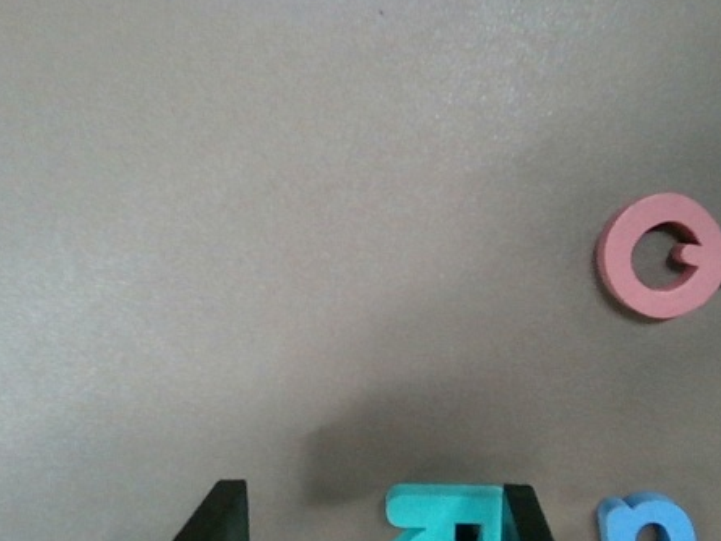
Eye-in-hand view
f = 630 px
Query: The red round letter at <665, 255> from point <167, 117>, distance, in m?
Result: 0.139
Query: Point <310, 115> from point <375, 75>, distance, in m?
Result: 0.020
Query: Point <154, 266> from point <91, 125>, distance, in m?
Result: 0.041
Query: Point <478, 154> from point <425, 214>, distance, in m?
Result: 0.021
